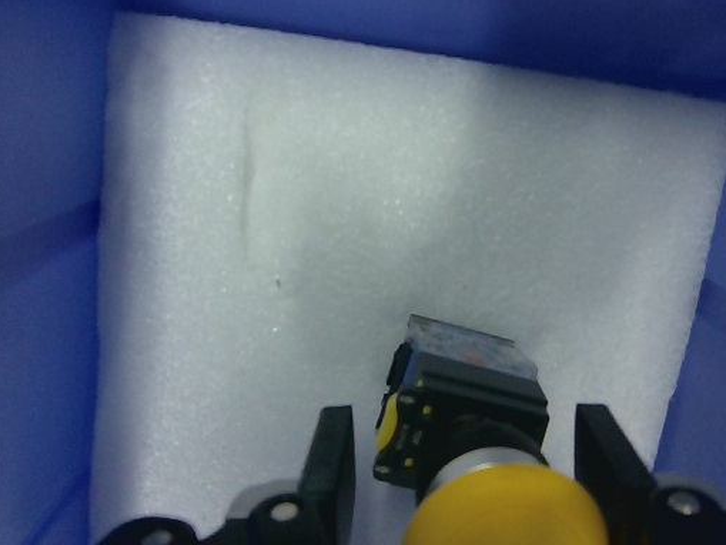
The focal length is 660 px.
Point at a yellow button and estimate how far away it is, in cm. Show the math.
Location: (509, 502)
Opposite edges: (420, 505), (596, 505)
Span in pixels = 596 - 420 = 176 px
Real span ≈ 3.2 cm
Depth = focal length * real span / span in pixels = 660 * 3.2 / 176 = 12.0 cm
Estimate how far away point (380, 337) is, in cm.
19.1
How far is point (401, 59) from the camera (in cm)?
18.0
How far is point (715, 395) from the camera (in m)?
0.179
